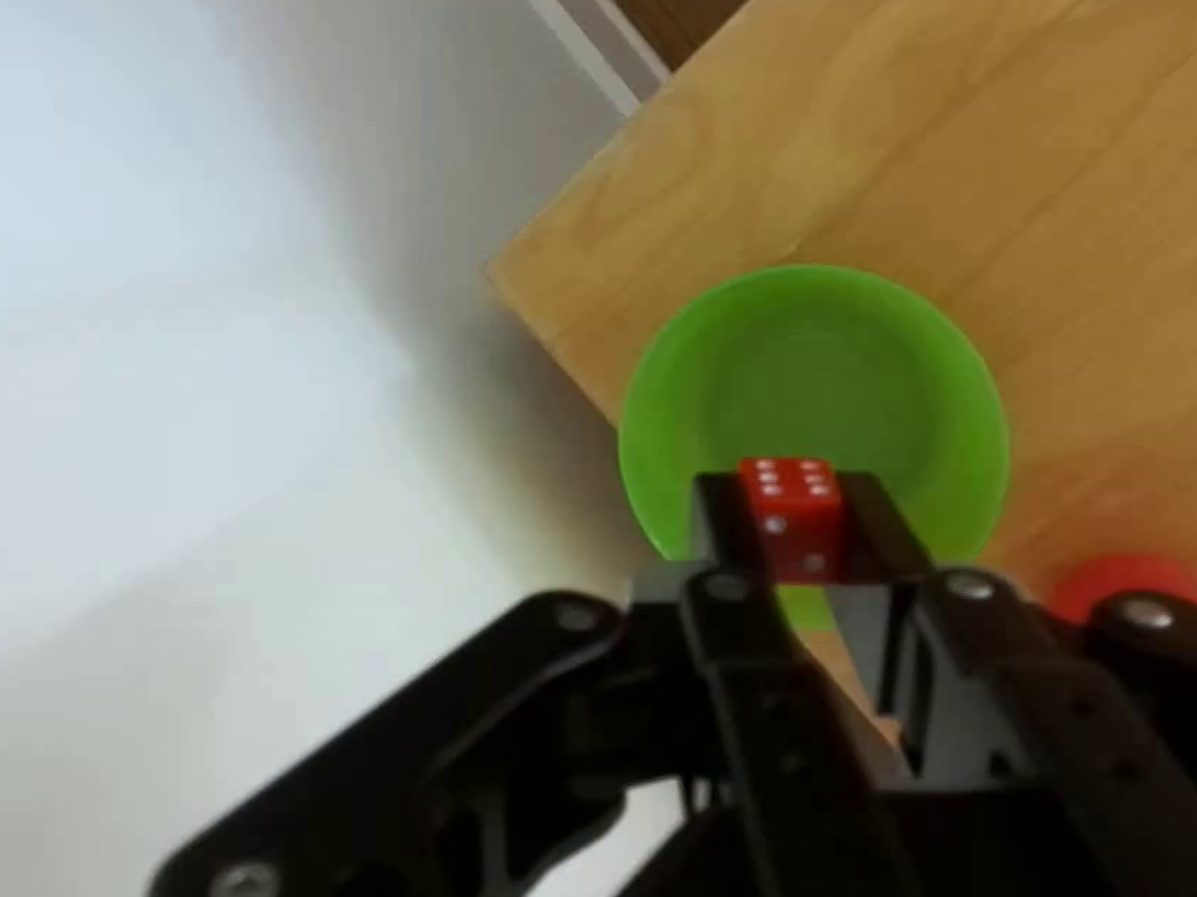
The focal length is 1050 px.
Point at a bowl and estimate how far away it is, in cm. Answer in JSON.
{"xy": [819, 377], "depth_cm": 36.2}
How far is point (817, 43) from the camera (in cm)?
33.0
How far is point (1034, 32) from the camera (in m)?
0.312
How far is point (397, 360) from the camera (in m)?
0.416
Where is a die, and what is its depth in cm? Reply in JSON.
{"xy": [796, 499], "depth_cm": 15.6}
